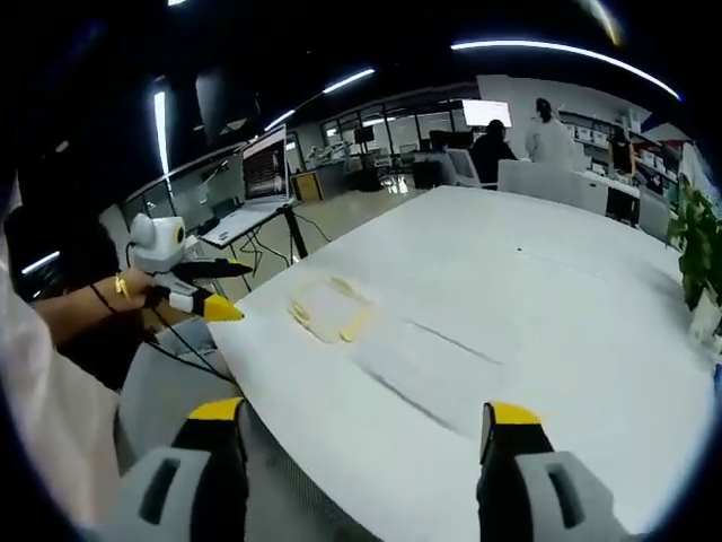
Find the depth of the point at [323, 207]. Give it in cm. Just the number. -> 417.7
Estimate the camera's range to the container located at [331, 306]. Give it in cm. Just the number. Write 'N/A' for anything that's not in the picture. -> 43.6
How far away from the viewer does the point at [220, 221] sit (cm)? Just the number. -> 74.0
